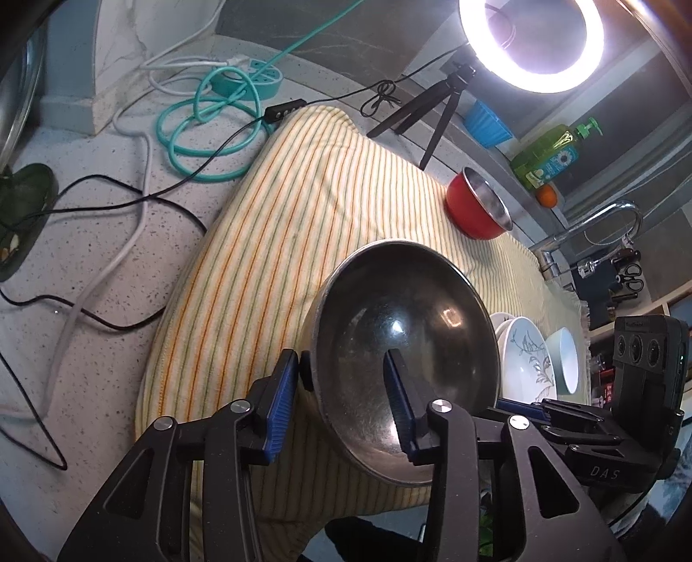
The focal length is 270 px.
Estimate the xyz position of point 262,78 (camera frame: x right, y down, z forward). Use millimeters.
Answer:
(-115, -304, 285)

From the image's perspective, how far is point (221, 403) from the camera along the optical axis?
139 millimetres

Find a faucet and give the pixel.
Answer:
(582,224)

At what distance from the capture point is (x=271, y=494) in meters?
0.128

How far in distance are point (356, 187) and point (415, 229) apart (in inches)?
3.12

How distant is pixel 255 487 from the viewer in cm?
12.5

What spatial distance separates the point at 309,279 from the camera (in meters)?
0.198

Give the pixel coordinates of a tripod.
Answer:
(458,81)

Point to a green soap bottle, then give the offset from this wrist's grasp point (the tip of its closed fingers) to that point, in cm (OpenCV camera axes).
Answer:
(549,151), offset (46.8, -33.8, 26.9)

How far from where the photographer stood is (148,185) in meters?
0.179

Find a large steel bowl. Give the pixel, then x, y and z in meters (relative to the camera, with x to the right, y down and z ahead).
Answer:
(407, 346), at (0.045, 0.041, 0.176)

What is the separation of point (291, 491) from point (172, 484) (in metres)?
0.120

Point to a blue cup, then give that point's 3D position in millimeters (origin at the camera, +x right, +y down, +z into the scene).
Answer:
(487, 123), at (289, -323, 395)

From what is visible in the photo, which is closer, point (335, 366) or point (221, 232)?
point (335, 366)

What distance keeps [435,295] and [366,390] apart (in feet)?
0.269

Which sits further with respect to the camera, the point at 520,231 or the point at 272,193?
the point at 520,231

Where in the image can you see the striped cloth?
(312, 208)

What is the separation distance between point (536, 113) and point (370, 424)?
2.437 ft

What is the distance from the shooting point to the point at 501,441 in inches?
2.42

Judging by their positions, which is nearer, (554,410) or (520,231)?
(554,410)

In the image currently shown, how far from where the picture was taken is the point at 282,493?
13.1 cm

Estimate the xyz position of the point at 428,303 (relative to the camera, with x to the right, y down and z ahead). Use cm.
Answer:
(6.2, 1.1, 18.2)

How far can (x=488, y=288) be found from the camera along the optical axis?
0.313m
